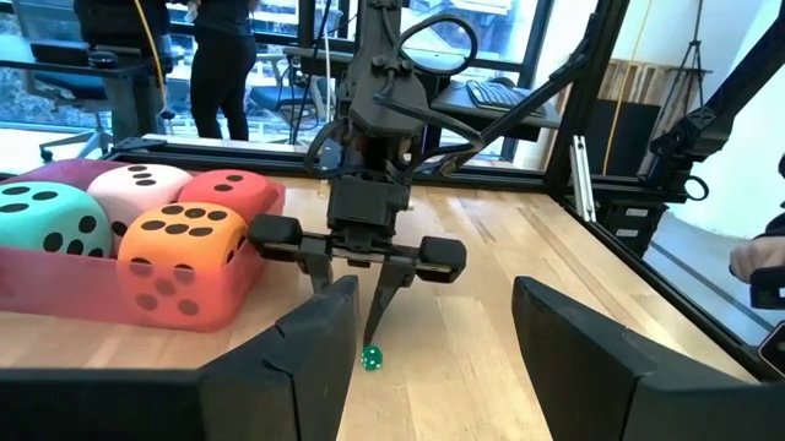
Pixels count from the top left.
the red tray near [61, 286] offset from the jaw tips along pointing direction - 0.173 m.
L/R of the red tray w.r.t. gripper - Left.
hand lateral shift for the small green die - Left: 0.031 m.
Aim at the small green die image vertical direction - Down.
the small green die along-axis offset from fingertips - 0.174 m.
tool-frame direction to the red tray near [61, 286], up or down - Down.
